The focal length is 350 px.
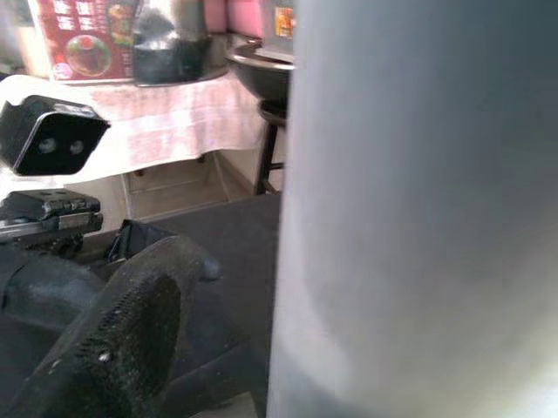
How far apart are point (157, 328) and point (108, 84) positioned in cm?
59.3

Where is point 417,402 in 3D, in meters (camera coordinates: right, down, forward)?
(0.026, 0.037, 0.066)

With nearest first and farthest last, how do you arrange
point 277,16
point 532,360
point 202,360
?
point 532,360 → point 202,360 → point 277,16

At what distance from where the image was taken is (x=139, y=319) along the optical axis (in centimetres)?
6.5

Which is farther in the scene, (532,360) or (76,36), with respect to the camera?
(76,36)

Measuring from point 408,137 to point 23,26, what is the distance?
0.636 meters

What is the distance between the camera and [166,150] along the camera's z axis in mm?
656

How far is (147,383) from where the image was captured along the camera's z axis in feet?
0.212

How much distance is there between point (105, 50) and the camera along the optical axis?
1.777ft

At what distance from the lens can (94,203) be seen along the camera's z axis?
0.194 metres

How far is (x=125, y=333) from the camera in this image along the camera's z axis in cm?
6.1

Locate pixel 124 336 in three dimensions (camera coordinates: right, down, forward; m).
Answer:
(-0.027, 0.023, 0.061)

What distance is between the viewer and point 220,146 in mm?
713

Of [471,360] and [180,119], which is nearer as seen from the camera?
[471,360]

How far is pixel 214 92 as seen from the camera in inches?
25.64

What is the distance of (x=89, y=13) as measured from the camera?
51.0cm

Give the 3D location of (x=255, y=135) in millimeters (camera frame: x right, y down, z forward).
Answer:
(-49, -146, 746)

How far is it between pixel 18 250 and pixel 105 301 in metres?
0.116

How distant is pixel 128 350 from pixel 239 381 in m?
0.205

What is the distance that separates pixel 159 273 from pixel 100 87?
0.581 metres

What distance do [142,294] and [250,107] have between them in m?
0.675

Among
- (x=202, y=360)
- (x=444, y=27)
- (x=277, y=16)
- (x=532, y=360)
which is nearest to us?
(x=444, y=27)

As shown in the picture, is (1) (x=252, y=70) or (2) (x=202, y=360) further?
(1) (x=252, y=70)
